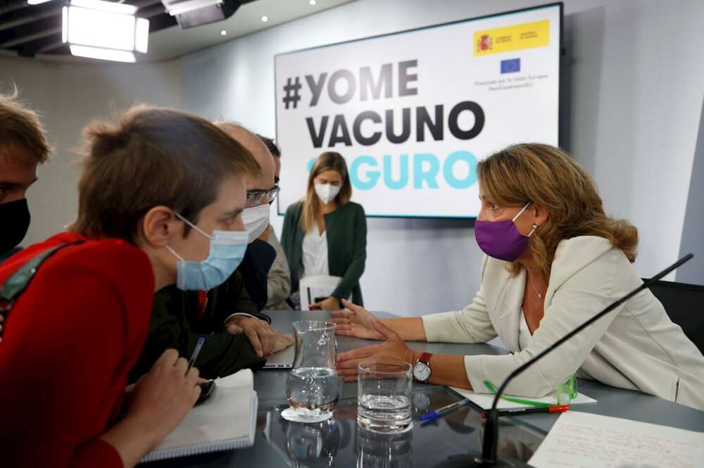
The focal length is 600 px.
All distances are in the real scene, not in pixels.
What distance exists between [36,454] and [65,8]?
4.06 metres

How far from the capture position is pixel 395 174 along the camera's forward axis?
175 inches

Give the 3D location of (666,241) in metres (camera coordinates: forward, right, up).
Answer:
(3.23, 1.69, -0.04)

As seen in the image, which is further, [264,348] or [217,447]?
[264,348]

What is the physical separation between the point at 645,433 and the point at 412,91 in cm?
341

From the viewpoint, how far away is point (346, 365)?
1495mm

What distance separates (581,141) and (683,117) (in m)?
0.59

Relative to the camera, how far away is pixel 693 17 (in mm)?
3062

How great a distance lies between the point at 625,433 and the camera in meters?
1.15

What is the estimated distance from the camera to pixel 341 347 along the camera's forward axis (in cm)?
182

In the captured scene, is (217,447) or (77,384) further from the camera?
(217,447)

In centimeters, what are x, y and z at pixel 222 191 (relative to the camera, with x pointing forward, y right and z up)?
(105, -23, 8)

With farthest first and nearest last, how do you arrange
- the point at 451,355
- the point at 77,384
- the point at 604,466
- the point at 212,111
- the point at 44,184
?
the point at 44,184 → the point at 212,111 → the point at 451,355 → the point at 604,466 → the point at 77,384

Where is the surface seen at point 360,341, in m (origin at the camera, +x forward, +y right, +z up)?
(1.90, 0.03, -0.34)

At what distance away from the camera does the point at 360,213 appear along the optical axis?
3.89m

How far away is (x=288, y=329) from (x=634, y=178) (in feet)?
7.55

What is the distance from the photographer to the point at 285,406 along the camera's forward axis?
4.21 ft

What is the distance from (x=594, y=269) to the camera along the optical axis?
155 cm

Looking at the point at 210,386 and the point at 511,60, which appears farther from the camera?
the point at 511,60

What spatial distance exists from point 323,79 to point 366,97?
1.53 feet

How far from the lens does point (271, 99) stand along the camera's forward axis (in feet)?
19.6

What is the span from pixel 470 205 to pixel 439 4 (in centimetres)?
150

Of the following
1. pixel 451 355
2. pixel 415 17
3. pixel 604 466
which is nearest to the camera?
pixel 604 466
